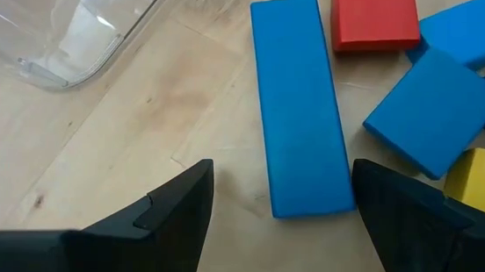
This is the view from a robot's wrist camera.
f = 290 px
Query: I need the offset from my fingertips to the long blue bar at pixel 298,97 along my own left/right, up/down and forward/back axes.
(A) right: 0.6 centimeters; up: 2.9 centimeters; forward: 0.8 centimeters
(B) right: 0.6 centimeters; down: 2.9 centimeters; forward: 0.8 centimeters
Result: (A)
Query: Must the jaws be moved left so they line up with the blue block at pixel 431,110?
(A) Yes
(B) No
Result: (B)
Query: displacement to the red block at pixel 371,5, fingertip origin, gripper axes
(A) left: 3.6 centimeters; up: 6.2 centimeters; forward: 2.4 centimeters
(B) right: 3.6 centimeters; up: 6.2 centimeters; forward: 2.4 centimeters
(C) right: 3.6 centimeters; down: 6.2 centimeters; forward: 2.4 centimeters
(D) left: 3.6 centimeters; down: 6.2 centimeters; forward: 2.4 centimeters
Result: (B)
